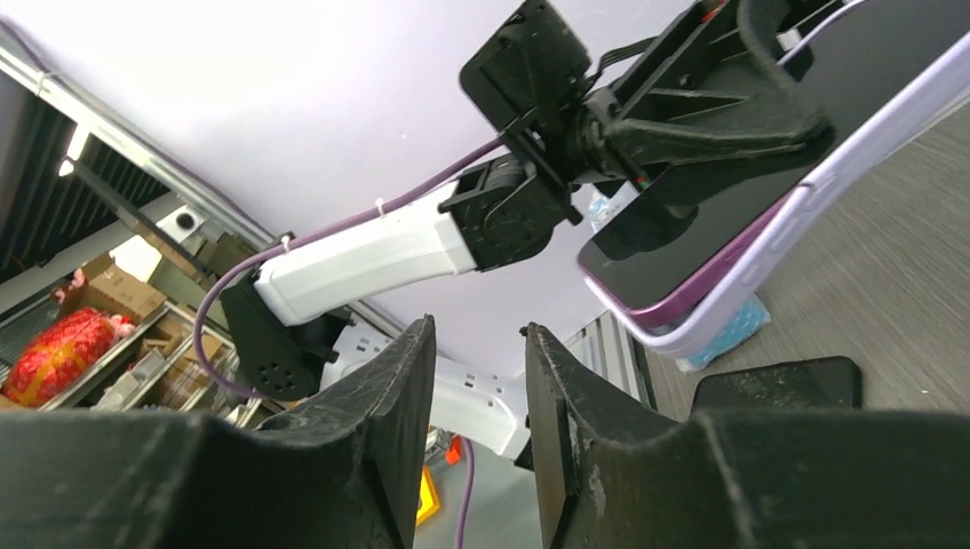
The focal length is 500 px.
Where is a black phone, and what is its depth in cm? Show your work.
Pixel: (817, 383)
Edges: (698, 385), (861, 382)
Size in the image = √((861 - 698)² + (385 - 382)²) = 163 px
Actual size ≈ 14.7 cm
Depth = focal length × actual size / size in the image = 500 × 14.7 / 163 = 45.1 cm
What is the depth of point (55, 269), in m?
3.573
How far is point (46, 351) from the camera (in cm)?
318.0
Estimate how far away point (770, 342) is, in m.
0.498
